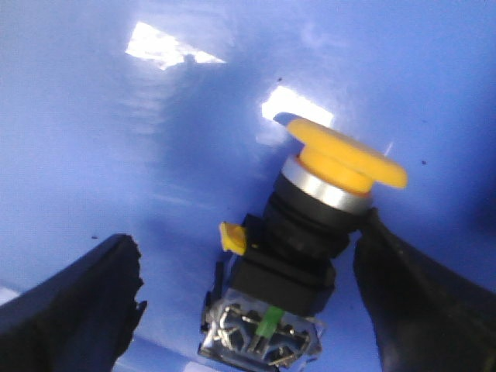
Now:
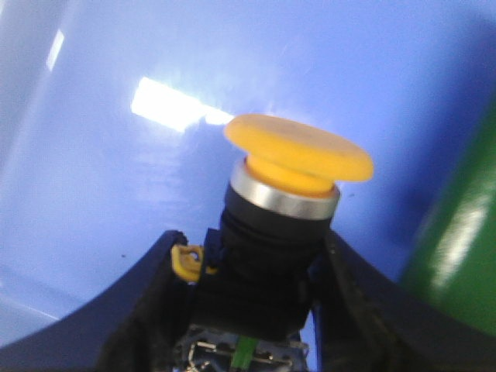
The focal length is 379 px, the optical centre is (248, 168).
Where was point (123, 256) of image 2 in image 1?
[94, 237]
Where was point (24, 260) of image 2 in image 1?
out of view
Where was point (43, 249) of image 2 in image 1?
out of view
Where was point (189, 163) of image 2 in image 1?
[188, 104]
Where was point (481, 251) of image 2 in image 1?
out of view
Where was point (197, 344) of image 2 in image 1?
moved
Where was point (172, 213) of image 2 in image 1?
[162, 178]
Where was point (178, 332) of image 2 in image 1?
on the gripper
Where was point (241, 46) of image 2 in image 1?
out of view
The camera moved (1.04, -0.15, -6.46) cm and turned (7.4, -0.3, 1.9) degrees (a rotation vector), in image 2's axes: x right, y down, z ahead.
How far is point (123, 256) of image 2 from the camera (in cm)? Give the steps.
In image 1: (94, 237)
Lens distortion: small
Without the rotation = (94, 237) rotated by (-7.4, 0.3, -1.9) degrees = (94, 294)
Parallax in y = 294 - 256 = 38 px
Pixels from centre = 294 - 168 = 126 px
Depth = (focal length * move down - pixels from centre * move ahead) / parallax = (379 * (-0.15) - 126 * (-6.46)) / 38 = (-56.85 - (-813.96)) / 38 = 757.11 / 38 = 19.9 cm
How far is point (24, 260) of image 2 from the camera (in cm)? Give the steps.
In image 1: out of view, so can't triangulate
Depth ≈ 19.6 cm
